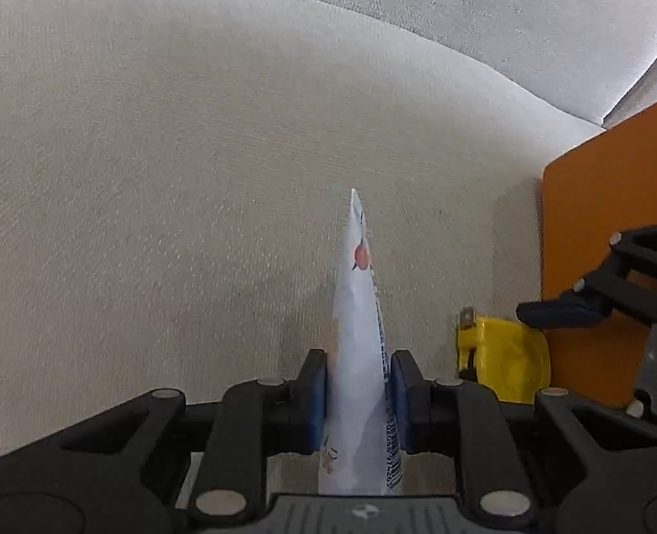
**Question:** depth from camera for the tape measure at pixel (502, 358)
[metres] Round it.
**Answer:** 0.23 m

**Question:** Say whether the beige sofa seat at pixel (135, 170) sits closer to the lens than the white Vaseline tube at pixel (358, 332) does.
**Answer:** no

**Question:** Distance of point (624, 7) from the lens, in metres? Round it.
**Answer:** 0.33 m

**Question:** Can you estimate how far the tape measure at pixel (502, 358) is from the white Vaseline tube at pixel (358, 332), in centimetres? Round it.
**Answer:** 14 cm

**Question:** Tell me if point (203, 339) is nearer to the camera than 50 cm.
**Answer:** yes

